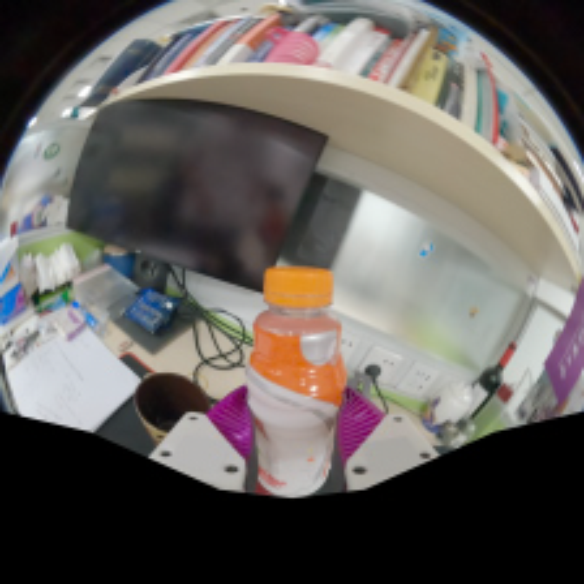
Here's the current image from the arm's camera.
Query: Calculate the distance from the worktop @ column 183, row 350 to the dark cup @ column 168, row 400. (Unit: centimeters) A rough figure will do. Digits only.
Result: 18
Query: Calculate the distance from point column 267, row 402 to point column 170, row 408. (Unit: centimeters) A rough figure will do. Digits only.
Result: 25
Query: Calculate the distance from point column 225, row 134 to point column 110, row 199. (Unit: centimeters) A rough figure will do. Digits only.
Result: 27
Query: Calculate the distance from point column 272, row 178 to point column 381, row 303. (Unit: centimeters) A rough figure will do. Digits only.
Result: 33
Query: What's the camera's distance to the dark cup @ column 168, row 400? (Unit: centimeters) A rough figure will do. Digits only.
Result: 25
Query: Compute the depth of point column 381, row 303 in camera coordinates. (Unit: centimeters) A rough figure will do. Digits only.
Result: 45
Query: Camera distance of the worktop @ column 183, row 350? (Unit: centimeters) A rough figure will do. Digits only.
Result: 42
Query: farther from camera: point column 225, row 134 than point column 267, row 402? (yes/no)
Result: yes
